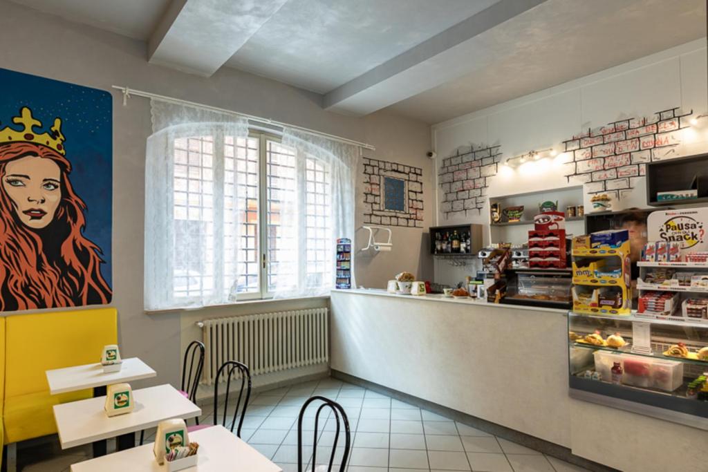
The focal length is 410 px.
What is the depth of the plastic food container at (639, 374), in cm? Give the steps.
Edge pixels: (637, 356), (637, 387)
Real size ≈ 17.8 cm
Size in pixels = 387 - 356 = 31 px
Depth = focal length * real size / size in pixels = 410 * 17.8 / 31 = 235.4 cm
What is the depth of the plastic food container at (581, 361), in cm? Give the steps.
Edge pixels: (576, 345), (576, 374)
Real size ≈ 18.2 cm
Size in pixels = 374 - 345 = 29 px
Depth = focal length * real size / size in pixels = 410 * 18.2 / 29 = 257.3 cm
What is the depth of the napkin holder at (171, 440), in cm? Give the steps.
Edge pixels: (164, 420), (164, 464)
Real size ≈ 16.4 cm
Size in pixels = 464 - 420 = 44 px
Depth = focal length * real size / size in pixels = 410 * 16.4 / 44 = 152.8 cm
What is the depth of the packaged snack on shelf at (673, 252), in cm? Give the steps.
Edge pixels: (673, 241), (674, 262)
Real size ≈ 12.3 cm
Size in pixels = sqrt((674 - 673)^2 + (262 - 241)^2) = 21 px
Depth = focal length * real size / size in pixels = 410 * 12.3 / 21 = 240.1 cm
